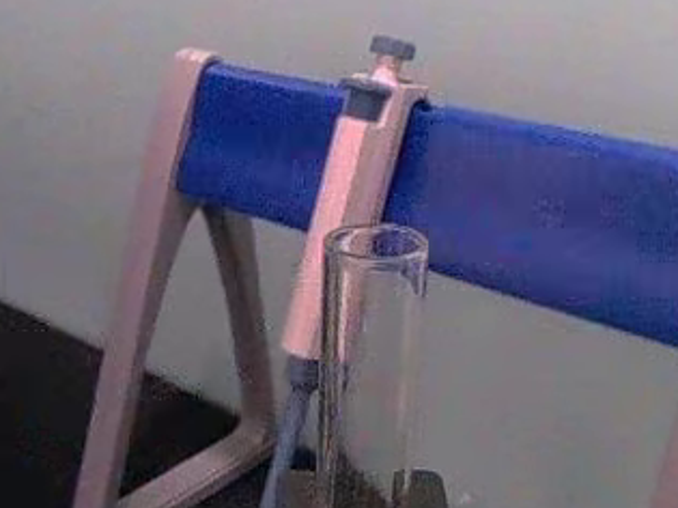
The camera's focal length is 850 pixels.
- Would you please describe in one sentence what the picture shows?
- A pale pipette with a grey plunger hangs on a stand with a blue crossbar, behind a clear, open-topped cylinder, with a plain grey wall and a dark surface in the background.
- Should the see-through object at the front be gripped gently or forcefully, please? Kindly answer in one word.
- Gently
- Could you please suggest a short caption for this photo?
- Pipette hanging on a blue-barred stand
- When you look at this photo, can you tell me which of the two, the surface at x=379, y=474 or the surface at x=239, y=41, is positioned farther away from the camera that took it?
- The surface at x=239, y=41 is more distant.
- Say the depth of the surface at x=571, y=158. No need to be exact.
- Estimated at 32 cm.
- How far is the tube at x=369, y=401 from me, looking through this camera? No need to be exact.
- Roughly 13 cm from the viewpoint.
